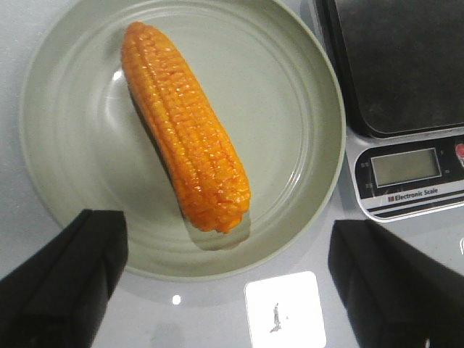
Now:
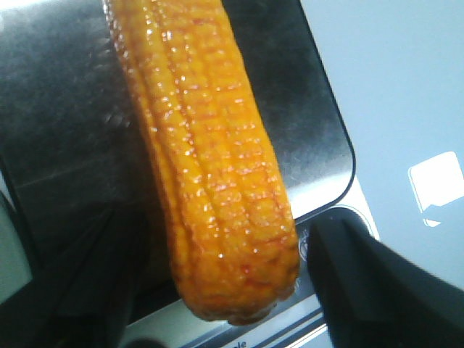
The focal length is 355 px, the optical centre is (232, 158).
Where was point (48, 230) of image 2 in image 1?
[360, 87]
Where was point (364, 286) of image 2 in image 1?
on the gripper
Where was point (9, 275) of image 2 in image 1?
[331, 110]
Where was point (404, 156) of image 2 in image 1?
out of view
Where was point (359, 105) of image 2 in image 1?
out of view
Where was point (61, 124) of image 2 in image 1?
[369, 39]
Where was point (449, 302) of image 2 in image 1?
on the gripper
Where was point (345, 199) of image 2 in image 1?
out of view
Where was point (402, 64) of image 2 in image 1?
out of view
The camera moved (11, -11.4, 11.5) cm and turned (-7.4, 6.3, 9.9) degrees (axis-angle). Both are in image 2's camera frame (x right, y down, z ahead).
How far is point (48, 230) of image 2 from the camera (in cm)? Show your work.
Match in image 1: (360, 87)
Lens distortion: small
Corrected for the turn = (360, 87) rotated by (7.4, -6.3, -9.9) degrees = (304, 23)
Parallax in x = 304 - 48 = 256 px
Pixels from centre = 304 - 232 = 72 px
Depth = (focal length · move right - pixels from centre · move ahead) / parallax = (355 · 11 - 72 · 11.5) / 256 = (3905 - 828) / 256 = 3077 / 256 = 12.0 cm
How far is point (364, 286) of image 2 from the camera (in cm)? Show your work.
Match in image 1: it moves with the camera, so can't triangulate
Depth by eye ≈ 8.1 cm
